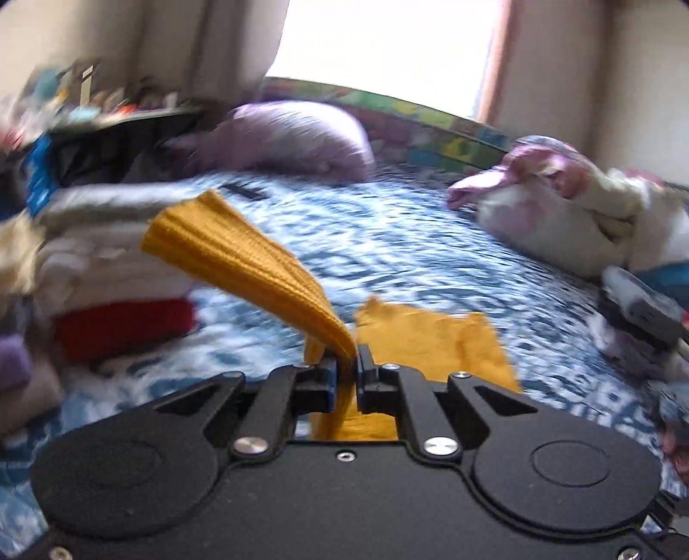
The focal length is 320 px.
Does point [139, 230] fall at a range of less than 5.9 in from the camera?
no
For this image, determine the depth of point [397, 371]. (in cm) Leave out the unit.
10.1
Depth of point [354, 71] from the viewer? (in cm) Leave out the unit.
150.8
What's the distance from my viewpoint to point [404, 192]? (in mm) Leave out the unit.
1320
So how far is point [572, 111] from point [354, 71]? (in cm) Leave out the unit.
140.1
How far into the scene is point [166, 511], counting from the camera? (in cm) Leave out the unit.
3.7
